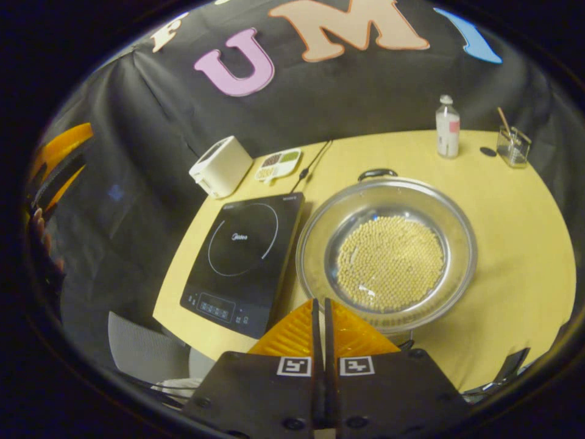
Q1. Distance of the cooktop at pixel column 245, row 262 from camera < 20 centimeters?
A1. no

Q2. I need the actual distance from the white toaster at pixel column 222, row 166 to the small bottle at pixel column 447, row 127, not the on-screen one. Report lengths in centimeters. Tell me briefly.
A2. Approximately 64.8 centimeters.

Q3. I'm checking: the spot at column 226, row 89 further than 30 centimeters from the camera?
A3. yes

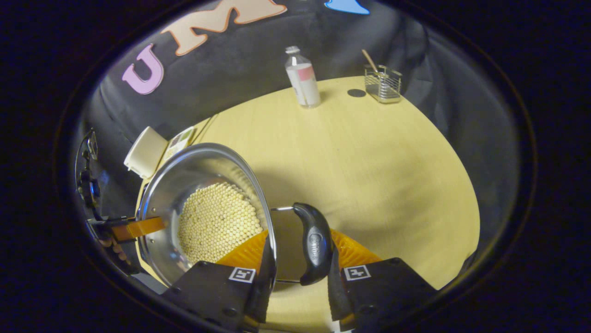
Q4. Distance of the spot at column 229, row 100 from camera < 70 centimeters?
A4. yes

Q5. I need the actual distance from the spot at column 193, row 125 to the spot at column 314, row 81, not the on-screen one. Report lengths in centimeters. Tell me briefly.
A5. Approximately 56.1 centimeters.

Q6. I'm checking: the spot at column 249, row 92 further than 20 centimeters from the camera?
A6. yes

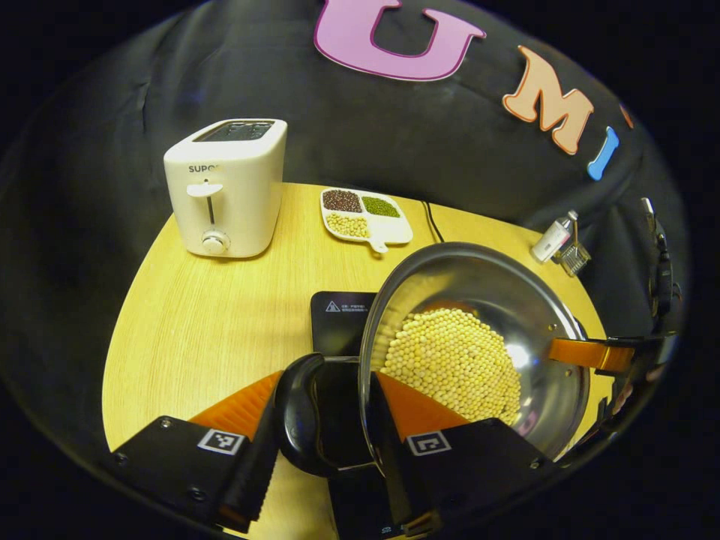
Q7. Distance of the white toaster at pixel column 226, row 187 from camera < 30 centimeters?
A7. yes

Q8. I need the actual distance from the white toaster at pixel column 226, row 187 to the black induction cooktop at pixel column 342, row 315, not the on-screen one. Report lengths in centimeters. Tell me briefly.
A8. Approximately 18.5 centimeters.

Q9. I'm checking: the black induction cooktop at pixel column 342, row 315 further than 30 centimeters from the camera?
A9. no

